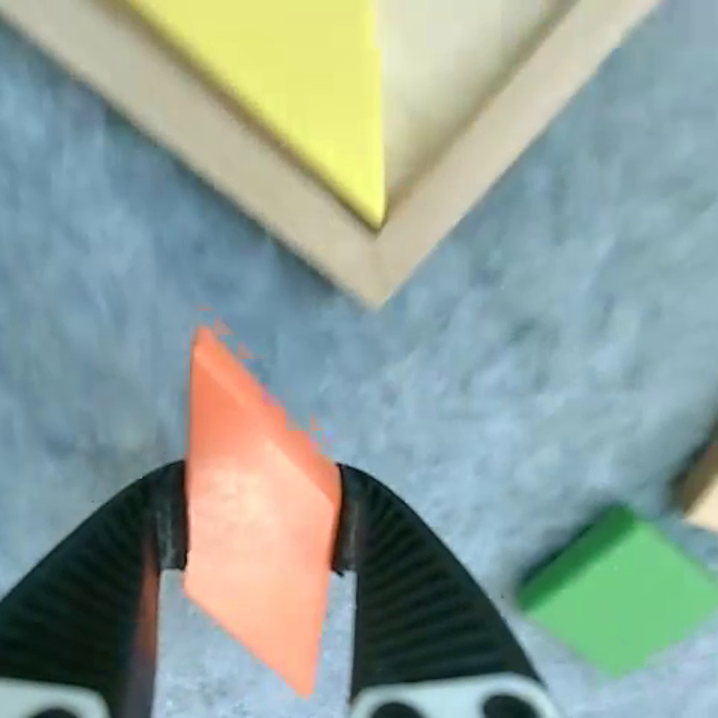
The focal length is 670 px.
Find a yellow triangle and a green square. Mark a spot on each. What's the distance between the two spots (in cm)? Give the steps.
Yellow triangle: pixel (299, 60), depth ≈ 11.1 cm
Green square: pixel (623, 594), depth ≈ 15.7 cm
Gap in the image plane ≈ 12.8 cm
Depth gap = 15.7 - 11.1 = 4.6 cm
Total distance = √(gap in the image plane² + depth gap²) = √(12.8² + 4.6²) = 13.6 cm
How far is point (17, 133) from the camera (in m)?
0.125
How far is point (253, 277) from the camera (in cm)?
13.6
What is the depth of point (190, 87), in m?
0.115
